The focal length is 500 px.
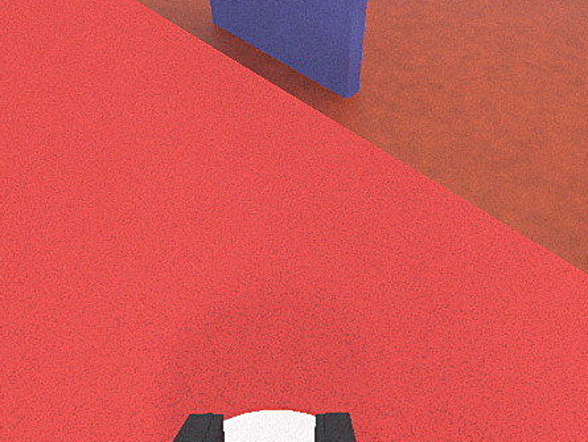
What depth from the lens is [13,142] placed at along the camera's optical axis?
40.0 centimetres

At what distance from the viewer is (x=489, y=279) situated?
12.00 inches

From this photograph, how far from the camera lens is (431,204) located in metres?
0.348

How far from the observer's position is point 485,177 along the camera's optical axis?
56.37 inches

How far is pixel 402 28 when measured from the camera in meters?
2.008

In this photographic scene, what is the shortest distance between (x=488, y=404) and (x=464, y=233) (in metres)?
0.117

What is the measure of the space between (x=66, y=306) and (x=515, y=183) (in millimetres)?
1371

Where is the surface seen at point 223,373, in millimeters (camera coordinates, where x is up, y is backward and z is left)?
(-82, -270, 37)

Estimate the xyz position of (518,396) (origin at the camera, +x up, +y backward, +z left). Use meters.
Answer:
(-0.093, -0.256, -0.120)

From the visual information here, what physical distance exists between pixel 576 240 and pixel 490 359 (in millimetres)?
1190

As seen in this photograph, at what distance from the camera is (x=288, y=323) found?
11.38 inches

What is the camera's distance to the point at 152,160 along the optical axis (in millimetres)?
383

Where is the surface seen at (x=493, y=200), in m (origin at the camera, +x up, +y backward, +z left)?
(0.058, -1.372, -0.566)

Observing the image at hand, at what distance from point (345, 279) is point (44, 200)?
0.711ft

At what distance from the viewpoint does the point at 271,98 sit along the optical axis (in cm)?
43.3

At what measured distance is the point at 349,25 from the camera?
149.8 cm
